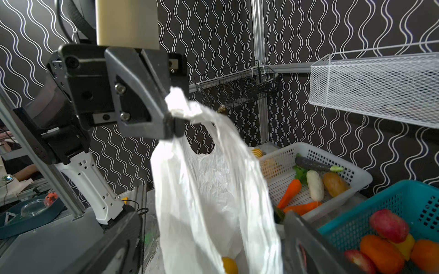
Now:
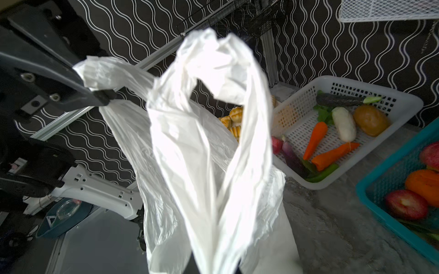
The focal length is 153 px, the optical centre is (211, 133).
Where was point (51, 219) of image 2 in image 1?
[10, 216]
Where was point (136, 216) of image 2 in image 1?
[106, 223]
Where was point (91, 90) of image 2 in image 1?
moved
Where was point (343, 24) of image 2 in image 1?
[316, 107]
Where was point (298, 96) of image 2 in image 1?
[279, 153]
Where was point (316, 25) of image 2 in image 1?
[299, 104]
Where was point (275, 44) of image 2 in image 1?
[268, 110]
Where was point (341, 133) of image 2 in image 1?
[312, 192]
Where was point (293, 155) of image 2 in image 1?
hidden
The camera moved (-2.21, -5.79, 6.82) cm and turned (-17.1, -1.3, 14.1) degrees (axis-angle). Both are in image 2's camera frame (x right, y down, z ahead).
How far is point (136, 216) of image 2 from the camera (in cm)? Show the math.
In image 1: (106, 223)
Lens distortion: small, but non-square pixels can throw off triangulation
Depth ≈ 42.3 cm
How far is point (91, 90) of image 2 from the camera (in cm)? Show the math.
In image 1: it moved, so can't triangulate
Depth ≈ 10.4 cm
